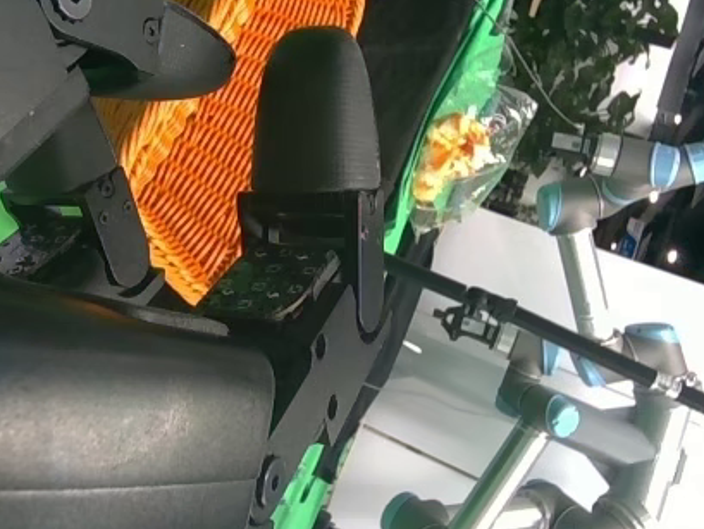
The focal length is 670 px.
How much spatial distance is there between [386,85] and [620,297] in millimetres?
1068

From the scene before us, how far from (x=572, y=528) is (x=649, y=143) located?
87.1cm

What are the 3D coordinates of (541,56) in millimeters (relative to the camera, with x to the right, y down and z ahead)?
(1064, -1181, 3804)

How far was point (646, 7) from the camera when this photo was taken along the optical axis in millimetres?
3859

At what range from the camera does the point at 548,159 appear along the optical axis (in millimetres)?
1258

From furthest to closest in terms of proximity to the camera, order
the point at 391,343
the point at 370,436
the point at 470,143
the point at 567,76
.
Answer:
the point at 567,76, the point at 370,436, the point at 391,343, the point at 470,143

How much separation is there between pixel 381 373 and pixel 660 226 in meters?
4.512

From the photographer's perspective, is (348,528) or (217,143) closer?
(217,143)

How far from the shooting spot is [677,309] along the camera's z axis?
1.793m

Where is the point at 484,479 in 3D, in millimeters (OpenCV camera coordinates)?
(261, 428, 1410)

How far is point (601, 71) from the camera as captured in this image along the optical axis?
12.755ft

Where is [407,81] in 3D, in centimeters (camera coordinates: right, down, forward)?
(8.2, -27.5, 100.0)

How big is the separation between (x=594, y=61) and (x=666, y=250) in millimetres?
1925

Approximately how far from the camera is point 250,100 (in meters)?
0.507

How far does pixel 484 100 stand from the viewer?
1.069 m

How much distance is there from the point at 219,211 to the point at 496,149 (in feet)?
2.243

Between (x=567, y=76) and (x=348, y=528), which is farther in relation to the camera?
(x=567, y=76)

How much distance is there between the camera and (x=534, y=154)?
49.06 inches

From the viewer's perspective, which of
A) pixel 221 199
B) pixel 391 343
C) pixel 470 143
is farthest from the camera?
pixel 391 343

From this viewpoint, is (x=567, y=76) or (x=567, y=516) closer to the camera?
(x=567, y=516)

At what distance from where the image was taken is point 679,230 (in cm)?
519.6

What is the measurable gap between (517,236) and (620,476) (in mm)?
686

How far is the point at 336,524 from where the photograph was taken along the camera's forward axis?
1.831 m
